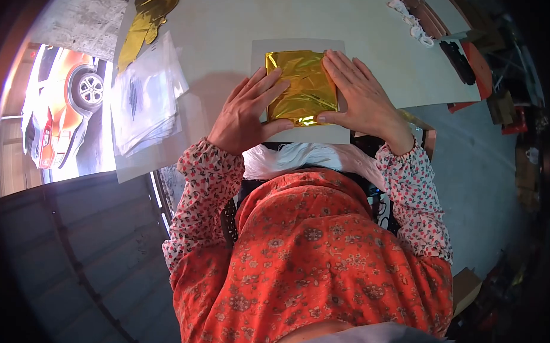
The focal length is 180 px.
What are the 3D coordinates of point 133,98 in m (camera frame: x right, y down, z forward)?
(-0.342, -0.176, 0.314)

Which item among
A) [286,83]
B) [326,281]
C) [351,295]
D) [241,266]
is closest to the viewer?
[351,295]

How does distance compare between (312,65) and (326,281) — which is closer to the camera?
(326,281)

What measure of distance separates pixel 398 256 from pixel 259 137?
0.269 meters

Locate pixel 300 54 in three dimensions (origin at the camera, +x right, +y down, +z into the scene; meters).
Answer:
(0.042, -0.199, 0.262)

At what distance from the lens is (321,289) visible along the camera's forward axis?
181 millimetres

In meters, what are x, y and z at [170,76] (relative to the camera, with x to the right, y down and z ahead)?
(-0.216, -0.198, 0.295)

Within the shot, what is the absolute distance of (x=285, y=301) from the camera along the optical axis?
175 mm

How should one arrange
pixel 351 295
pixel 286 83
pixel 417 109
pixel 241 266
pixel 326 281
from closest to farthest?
pixel 351 295
pixel 326 281
pixel 241 266
pixel 286 83
pixel 417 109

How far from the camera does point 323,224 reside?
0.870 feet

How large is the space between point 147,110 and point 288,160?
1.223ft

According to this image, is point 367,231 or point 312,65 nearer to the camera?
point 367,231

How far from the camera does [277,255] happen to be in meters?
0.227

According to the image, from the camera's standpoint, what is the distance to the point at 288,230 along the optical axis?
0.898 feet

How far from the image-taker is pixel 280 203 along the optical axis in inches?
13.38

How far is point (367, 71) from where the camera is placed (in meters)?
0.242

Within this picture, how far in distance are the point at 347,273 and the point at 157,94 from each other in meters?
0.468

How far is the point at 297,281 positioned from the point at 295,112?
24.7 centimetres

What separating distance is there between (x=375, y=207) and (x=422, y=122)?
2.551 feet

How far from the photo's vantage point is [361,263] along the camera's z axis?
0.200 m

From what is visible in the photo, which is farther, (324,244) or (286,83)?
(286,83)

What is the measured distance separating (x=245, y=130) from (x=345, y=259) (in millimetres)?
226

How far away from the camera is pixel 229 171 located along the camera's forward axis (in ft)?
0.852
